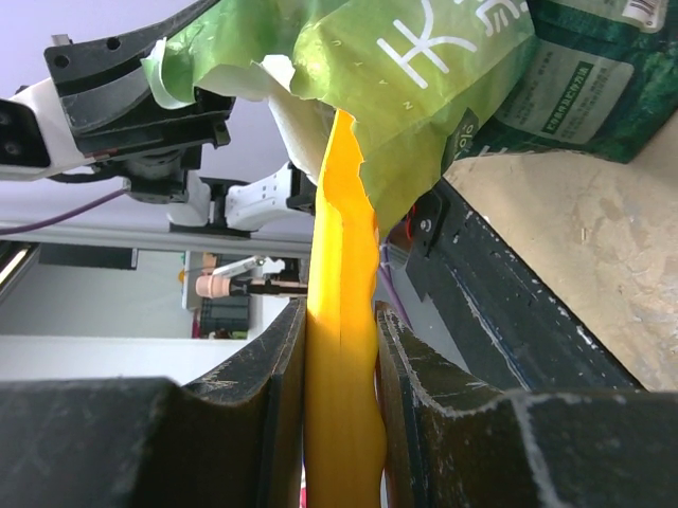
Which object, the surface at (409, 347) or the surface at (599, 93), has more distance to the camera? the surface at (599, 93)
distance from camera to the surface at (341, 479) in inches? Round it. 4 inches
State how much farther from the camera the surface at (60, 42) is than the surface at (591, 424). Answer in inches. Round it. 9 inches
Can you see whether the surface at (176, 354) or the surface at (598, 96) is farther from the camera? the surface at (176, 354)
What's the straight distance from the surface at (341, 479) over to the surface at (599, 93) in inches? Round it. 8 inches
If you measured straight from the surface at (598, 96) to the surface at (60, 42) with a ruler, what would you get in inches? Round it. 12 inches
